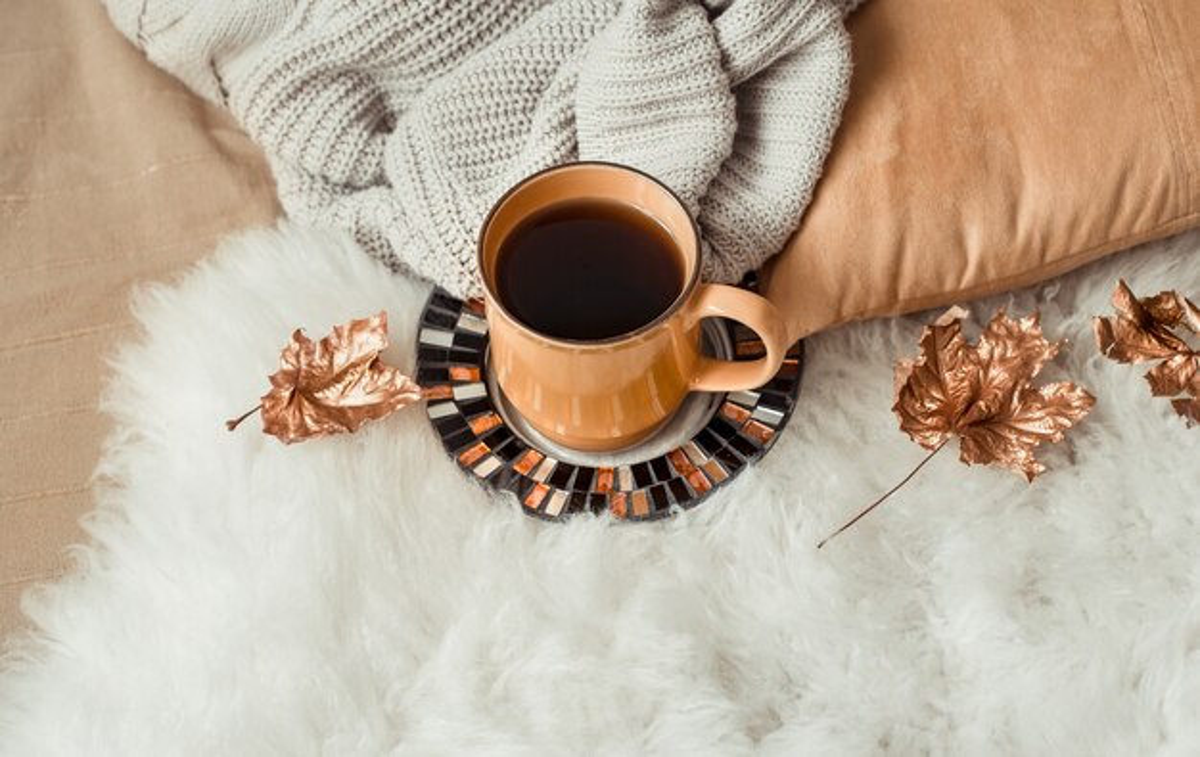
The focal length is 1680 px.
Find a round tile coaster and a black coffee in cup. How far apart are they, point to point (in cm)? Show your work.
Round tile coaster: pixel (581, 474), depth ~ 68.2 cm
Black coffee in cup: pixel (589, 269), depth ~ 66.3 cm
Gap in the image plane ~ 8.2 cm
Depth gap = 68.2 - 66.3 = 1.9 cm
Distance = sqrt(gap in the image plane**2 + depth gap**2) = sqrt(8.2**2 + 1.9**2) = 8.4 cm
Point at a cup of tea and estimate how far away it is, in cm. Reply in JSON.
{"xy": [608, 305], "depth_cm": 65.3}
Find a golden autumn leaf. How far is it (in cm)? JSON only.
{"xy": [982, 397], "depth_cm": 69.4}
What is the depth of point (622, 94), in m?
0.683
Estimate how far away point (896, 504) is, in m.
0.687
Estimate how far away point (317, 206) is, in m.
0.738
